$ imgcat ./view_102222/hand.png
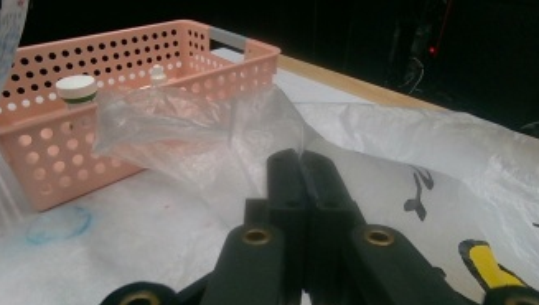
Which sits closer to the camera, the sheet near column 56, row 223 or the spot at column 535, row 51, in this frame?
the sheet near column 56, row 223
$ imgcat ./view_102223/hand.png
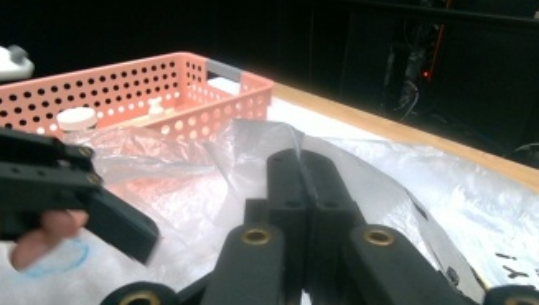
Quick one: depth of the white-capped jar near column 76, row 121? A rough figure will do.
393 millimeters
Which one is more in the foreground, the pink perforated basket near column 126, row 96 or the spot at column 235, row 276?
the spot at column 235, row 276
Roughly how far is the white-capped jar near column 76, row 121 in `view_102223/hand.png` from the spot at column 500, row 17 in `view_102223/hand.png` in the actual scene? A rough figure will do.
988 millimeters
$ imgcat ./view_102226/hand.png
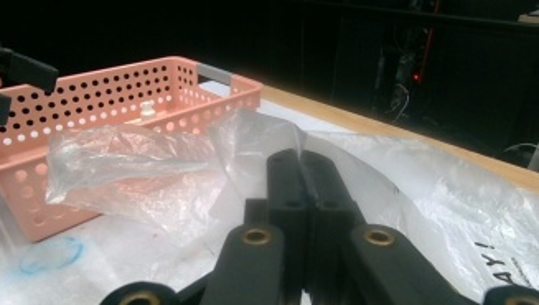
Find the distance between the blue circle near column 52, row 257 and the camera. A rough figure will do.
289 millimeters
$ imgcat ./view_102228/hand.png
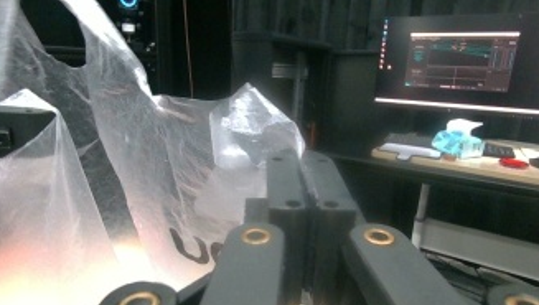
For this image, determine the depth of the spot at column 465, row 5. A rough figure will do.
1634 millimeters
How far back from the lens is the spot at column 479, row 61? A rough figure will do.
1342 millimeters
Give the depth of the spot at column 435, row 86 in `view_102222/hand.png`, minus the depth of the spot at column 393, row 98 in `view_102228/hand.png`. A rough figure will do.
362 millimeters
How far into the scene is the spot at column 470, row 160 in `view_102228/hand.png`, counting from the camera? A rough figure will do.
1117 millimeters
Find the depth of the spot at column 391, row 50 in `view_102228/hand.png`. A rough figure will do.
1506 millimeters
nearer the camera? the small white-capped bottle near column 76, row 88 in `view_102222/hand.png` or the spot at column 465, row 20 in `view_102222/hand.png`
the small white-capped bottle near column 76, row 88 in `view_102222/hand.png`
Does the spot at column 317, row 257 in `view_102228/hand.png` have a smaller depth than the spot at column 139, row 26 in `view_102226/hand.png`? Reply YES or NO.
YES
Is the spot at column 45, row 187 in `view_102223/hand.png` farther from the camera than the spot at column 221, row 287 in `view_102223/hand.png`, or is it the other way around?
the spot at column 45, row 187 in `view_102223/hand.png`
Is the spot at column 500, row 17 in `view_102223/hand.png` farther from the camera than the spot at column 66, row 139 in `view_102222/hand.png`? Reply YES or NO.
YES
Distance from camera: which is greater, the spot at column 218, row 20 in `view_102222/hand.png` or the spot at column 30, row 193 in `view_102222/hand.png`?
the spot at column 218, row 20 in `view_102222/hand.png`
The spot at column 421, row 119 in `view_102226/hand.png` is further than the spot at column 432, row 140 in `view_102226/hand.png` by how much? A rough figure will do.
1436 millimeters
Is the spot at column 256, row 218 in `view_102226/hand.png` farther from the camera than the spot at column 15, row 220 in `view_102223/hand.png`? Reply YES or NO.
NO
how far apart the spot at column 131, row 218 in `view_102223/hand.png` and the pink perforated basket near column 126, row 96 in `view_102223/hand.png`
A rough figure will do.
377 millimeters
